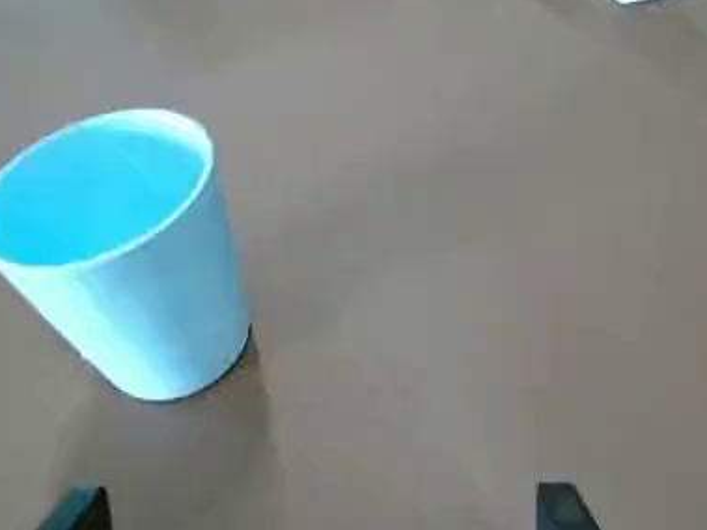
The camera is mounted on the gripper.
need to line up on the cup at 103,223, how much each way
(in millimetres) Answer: Left by 92 millimetres, up by 46 millimetres.
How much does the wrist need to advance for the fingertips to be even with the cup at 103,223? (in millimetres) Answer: 120 millimetres.
